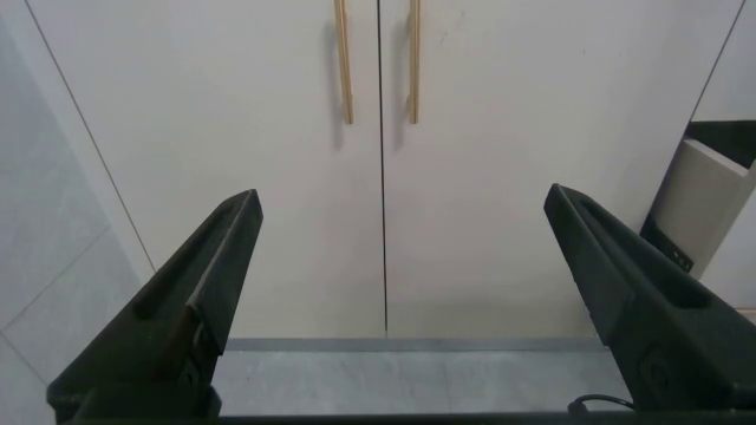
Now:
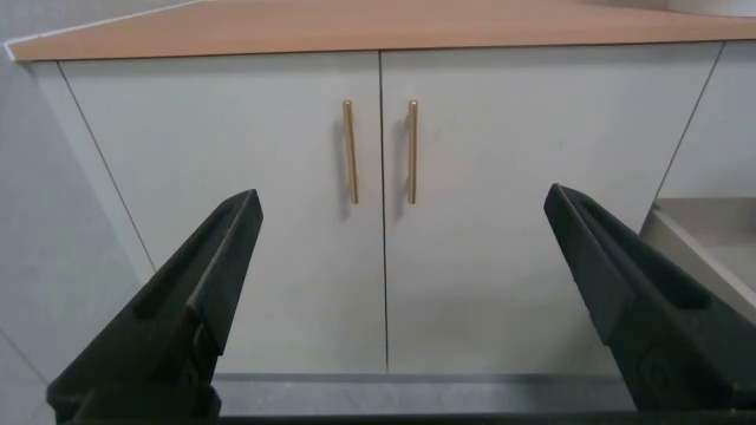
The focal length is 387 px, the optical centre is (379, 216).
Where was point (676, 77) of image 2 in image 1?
out of view
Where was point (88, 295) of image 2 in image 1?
[48, 231]
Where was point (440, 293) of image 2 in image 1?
[444, 241]
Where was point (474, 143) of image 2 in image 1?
[484, 51]
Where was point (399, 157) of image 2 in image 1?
[400, 69]
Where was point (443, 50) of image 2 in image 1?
out of view
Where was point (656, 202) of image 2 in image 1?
[688, 130]
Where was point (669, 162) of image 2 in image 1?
[707, 76]
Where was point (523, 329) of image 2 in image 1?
[536, 286]
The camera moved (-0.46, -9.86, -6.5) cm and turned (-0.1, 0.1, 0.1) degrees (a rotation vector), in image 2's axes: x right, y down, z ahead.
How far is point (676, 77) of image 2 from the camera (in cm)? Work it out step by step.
Same point in image 1: out of view, so can't triangulate
Estimated depth ≈ 46.7 cm
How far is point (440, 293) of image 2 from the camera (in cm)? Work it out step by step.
Same point in image 1: (444, 241)
Lens distortion: small
Corrected for the turn = (444, 241) rotated by (0.1, -0.1, -0.1) degrees = (443, 240)
Shift in y = 240 − 293 = -53 px
Pixels from centre = 240 − 216 = 24 px
Depth = (focal length × move down − pixels from centre × move ahead) / shift = (387 × (-9.86) − 24 × (-6.5)) / (-53) = (-3815.82 − (-156)) / (-53) = -3659.82 / (-53) = 69.1 cm
